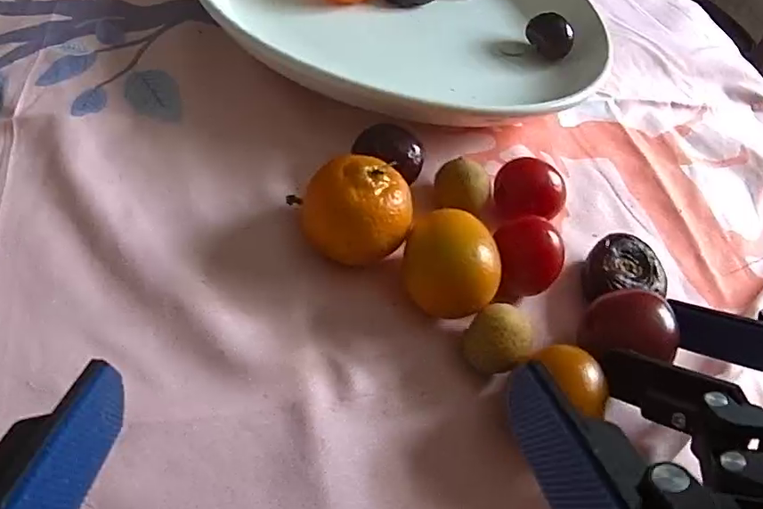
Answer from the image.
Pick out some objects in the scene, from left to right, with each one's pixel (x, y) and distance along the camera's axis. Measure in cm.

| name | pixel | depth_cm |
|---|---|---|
| orange tangerine | [356, 209] | 18.3 |
| dark purple fruit | [393, 144] | 21.9 |
| red cherry tomato | [524, 185] | 21.5 |
| red cherry tomato | [531, 251] | 19.0 |
| dark purple fruit | [551, 35] | 28.6 |
| dark purple fruit | [618, 261] | 20.0 |

